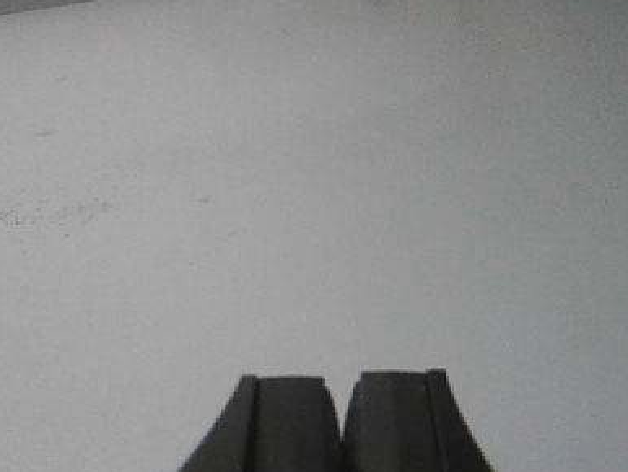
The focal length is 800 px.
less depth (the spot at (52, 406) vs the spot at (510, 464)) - The spot at (510, 464)
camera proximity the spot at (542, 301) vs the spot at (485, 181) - The spot at (542, 301)
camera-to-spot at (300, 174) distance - 1.98 m
